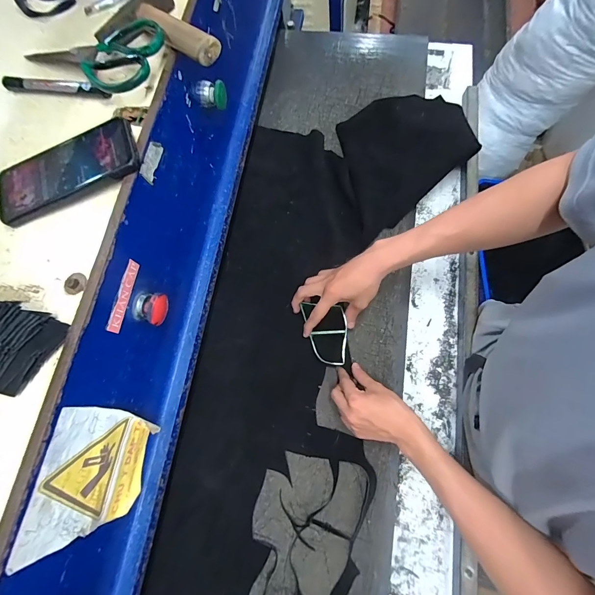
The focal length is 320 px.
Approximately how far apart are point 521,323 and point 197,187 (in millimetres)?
464

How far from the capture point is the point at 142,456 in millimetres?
422

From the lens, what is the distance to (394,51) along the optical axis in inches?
30.16

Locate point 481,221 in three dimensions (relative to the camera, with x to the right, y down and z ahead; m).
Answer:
(0.229, -0.094, 0.404)

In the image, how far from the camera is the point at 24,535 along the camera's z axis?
0.27m

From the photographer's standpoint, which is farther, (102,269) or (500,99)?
(500,99)

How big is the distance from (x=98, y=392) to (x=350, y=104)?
28.36 inches

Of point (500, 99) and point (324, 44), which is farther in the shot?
point (500, 99)

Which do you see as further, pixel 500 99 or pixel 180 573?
pixel 500 99

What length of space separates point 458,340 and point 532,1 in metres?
2.42

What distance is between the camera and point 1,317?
267mm

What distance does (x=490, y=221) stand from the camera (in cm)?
40.0

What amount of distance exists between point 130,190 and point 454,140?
587 millimetres

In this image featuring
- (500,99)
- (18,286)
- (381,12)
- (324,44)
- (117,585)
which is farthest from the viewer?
(381,12)

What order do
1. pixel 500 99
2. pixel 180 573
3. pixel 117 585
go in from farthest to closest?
1. pixel 500 99
2. pixel 180 573
3. pixel 117 585

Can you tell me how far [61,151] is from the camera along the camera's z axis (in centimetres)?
35.9

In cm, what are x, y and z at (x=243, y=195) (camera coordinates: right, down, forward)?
(-11.2, -21.3, 67.3)

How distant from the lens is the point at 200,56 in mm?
355

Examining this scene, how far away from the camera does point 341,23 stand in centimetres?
142.9

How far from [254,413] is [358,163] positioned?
1.642 feet

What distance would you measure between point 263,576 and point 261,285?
1.475 ft

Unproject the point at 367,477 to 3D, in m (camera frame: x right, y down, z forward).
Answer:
(0.109, 0.280, 0.504)

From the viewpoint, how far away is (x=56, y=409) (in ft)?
0.93
